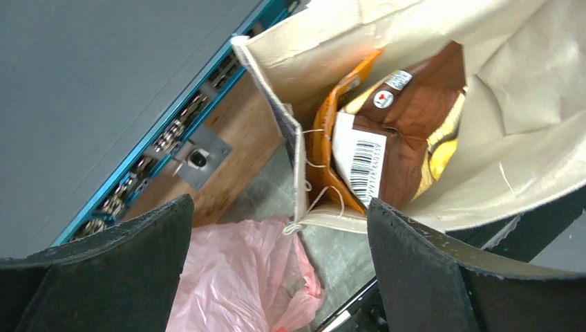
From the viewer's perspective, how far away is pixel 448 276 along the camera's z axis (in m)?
0.071

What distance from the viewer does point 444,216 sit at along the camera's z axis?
0.222m

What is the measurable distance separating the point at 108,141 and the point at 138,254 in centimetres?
16.7

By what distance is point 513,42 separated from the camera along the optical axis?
0.395 metres

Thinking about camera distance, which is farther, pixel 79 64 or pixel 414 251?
pixel 79 64

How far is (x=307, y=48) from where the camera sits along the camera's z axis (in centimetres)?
23.7

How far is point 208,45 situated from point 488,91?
47.0cm

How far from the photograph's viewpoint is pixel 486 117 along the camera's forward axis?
1.584 ft

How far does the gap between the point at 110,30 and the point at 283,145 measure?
327mm

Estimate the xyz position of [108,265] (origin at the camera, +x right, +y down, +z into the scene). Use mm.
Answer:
(-49, 26, 80)

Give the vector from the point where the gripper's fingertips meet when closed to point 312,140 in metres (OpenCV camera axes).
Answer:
(0.024, -0.042, 0.112)

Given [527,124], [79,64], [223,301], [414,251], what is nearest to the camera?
[414,251]

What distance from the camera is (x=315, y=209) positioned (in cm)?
25.2

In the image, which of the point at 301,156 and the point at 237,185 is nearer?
the point at 301,156

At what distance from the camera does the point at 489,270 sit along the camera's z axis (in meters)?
0.062

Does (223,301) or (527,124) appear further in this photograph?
(527,124)

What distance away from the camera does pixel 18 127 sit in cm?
24.4

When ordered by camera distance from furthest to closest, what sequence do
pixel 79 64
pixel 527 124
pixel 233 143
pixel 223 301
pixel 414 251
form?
1. pixel 233 143
2. pixel 527 124
3. pixel 223 301
4. pixel 79 64
5. pixel 414 251

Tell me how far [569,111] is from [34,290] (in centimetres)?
48.4

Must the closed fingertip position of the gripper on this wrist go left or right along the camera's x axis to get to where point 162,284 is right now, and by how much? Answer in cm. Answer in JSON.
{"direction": "left", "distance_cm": 4.3}

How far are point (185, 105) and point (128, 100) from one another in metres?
0.042

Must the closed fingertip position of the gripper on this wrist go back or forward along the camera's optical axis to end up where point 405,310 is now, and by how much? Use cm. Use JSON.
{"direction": "back", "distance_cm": 5.2}

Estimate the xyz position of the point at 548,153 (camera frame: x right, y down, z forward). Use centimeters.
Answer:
(23.1, -1.3, 26.5)

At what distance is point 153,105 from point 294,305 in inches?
14.13

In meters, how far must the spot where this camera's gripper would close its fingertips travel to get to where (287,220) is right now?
0.307

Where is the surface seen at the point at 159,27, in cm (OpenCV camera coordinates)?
(-10.5, -11.2, 23.6)

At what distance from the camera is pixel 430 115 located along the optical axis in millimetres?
252
